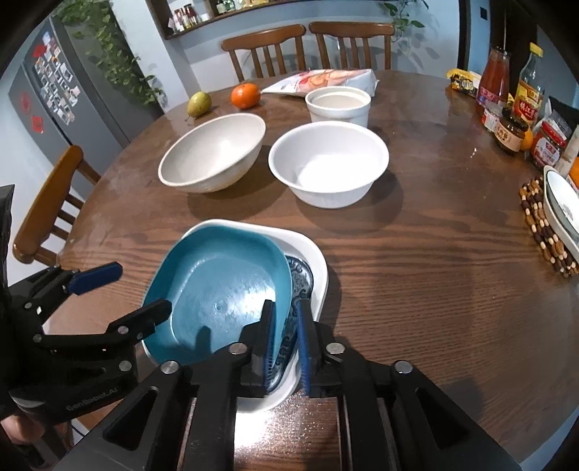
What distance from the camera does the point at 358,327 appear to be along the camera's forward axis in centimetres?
15.8

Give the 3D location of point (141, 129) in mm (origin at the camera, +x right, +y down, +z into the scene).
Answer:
(-891, -724, 1006)

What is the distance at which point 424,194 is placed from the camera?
20.6cm

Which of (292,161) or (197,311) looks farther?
(292,161)

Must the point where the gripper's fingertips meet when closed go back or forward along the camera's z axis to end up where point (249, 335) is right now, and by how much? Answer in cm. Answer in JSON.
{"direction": "back", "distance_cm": 3.8}

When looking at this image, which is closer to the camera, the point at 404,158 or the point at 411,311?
the point at 411,311

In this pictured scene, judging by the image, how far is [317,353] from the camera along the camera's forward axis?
0.253 ft

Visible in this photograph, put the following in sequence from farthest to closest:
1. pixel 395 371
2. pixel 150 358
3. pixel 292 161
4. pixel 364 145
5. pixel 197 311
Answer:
1. pixel 292 161
2. pixel 364 145
3. pixel 197 311
4. pixel 150 358
5. pixel 395 371

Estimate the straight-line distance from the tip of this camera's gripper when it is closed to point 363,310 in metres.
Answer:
0.069

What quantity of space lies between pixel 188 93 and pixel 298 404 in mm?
1543

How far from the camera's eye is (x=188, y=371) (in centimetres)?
6.7

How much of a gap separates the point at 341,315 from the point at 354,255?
0.178ft

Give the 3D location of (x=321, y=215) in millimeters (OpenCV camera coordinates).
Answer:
(34, -32, 217)

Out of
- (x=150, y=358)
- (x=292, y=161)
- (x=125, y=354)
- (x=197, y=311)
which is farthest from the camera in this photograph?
(x=292, y=161)

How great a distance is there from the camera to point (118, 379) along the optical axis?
67mm

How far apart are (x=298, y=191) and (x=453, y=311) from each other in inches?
6.66

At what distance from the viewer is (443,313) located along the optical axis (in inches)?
5.73

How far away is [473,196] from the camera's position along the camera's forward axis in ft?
0.629

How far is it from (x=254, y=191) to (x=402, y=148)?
0.202 m

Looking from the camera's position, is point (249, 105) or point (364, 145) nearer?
point (364, 145)

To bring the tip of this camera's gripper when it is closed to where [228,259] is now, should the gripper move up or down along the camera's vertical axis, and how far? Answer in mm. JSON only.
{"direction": "up", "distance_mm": 27}

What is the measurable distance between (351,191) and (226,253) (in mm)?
119

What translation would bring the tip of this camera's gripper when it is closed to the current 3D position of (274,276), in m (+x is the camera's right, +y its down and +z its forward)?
(-0.011, -0.015, 0.039)

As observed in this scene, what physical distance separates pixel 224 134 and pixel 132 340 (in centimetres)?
27.6

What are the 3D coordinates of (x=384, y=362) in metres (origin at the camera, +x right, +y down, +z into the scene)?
(0.072, 0.085, 0.139)

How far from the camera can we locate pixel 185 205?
0.267 m

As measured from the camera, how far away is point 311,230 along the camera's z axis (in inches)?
8.27
